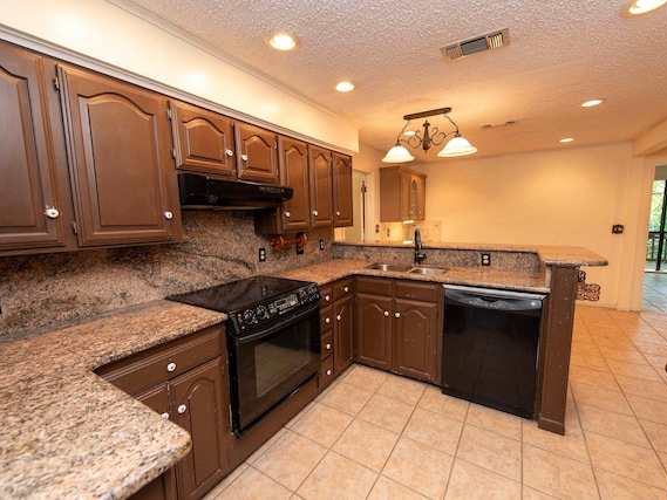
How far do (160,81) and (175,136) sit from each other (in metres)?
0.27

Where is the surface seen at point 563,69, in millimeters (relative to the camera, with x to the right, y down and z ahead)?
(1566, -1229, 2012)

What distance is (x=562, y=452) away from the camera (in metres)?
1.76

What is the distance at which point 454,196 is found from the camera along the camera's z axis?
5.28m

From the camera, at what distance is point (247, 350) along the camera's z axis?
1.64 meters

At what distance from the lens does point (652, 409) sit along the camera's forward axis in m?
2.11

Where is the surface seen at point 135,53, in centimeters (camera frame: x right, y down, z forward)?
(-96, -95, 145)

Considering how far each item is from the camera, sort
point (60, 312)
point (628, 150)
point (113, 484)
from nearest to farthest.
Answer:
point (113, 484) < point (60, 312) < point (628, 150)

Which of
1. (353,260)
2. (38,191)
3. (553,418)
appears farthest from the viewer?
(353,260)

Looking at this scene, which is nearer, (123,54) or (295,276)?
(123,54)

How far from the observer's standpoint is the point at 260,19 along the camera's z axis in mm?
1516

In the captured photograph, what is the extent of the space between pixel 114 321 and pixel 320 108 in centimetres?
224

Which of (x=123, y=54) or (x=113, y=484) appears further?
(x=123, y=54)

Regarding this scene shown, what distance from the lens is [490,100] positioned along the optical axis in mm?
2547

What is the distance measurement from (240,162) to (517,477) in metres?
2.46

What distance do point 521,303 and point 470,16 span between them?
5.54 ft

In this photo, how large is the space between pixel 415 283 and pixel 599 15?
1.84 meters

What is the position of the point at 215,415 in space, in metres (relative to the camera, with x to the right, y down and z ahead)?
(-0.61, 0.86, 1.55)

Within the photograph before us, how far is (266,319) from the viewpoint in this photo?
1711 mm

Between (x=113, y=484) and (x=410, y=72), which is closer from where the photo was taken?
(x=113, y=484)

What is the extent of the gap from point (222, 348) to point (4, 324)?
931 mm

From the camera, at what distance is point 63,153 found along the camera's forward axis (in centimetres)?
126

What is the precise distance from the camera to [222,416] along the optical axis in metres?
1.59
